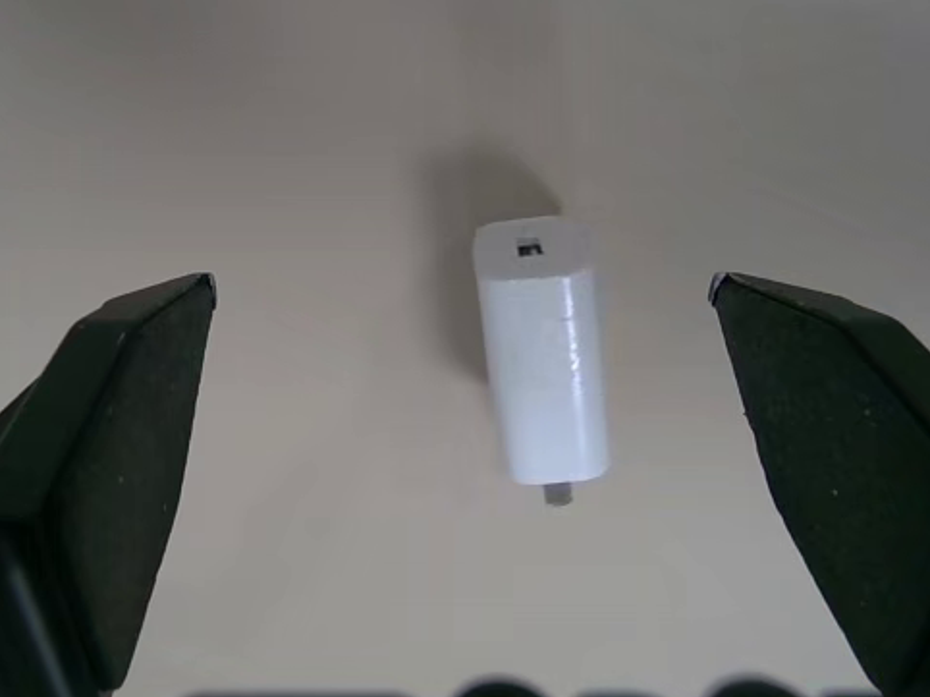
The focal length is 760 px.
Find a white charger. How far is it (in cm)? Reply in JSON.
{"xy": [533, 263], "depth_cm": 14.3}
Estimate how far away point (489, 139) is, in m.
0.164
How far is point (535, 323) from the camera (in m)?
0.144
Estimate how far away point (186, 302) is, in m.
0.092
